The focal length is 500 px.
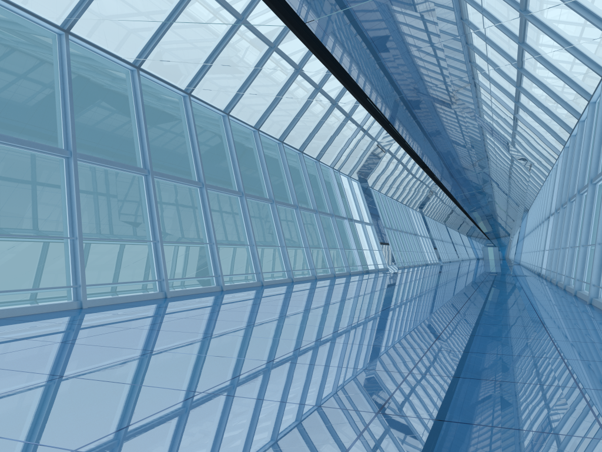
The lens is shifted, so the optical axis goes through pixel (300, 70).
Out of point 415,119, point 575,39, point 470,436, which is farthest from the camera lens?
point 415,119

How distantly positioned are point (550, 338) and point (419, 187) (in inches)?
774

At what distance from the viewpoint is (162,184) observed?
41724 millimetres

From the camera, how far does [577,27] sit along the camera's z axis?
8.22m

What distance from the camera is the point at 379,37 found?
7.26 meters

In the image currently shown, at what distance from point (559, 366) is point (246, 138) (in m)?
37.4

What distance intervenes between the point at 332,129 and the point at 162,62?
5285mm

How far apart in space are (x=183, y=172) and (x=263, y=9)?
37.2m

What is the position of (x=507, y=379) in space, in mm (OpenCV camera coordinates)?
(1310, 1964, 3165)

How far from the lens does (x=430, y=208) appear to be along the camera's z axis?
37256mm

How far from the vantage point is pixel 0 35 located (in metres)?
53.5

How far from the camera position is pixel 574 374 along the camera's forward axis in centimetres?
332

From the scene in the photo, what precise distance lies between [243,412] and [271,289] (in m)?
9.13

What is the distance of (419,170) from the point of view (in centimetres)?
1811

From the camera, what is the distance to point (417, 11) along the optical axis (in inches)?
265

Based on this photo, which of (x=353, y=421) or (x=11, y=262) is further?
(x=11, y=262)

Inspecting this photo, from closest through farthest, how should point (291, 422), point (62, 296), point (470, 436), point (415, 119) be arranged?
point (470, 436)
point (291, 422)
point (415, 119)
point (62, 296)

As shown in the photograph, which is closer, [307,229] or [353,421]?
[353,421]

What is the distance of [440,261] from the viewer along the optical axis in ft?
127

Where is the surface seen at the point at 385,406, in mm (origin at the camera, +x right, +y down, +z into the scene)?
(443, 1747, 2593)

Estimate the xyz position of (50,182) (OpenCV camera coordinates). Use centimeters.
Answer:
(-2381, 1062, 4726)

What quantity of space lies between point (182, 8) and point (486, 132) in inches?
401
